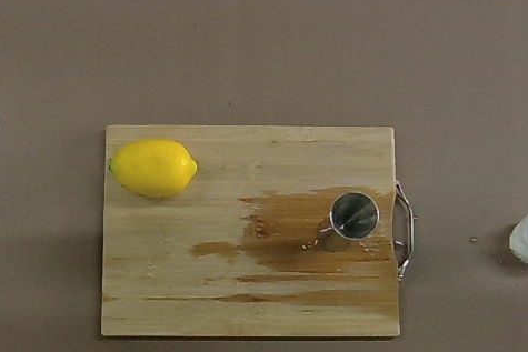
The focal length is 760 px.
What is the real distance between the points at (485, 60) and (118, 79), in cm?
44.3
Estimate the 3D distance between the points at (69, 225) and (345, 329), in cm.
33.8
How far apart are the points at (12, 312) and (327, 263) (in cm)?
36.1
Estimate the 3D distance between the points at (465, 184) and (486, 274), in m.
0.108
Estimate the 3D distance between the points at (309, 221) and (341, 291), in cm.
8.7
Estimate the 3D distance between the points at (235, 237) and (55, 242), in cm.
21.0
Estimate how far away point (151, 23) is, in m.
0.922
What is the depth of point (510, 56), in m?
0.921
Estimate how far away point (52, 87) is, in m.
0.901
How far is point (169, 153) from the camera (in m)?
0.820
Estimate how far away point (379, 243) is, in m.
0.864
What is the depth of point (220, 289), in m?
0.856
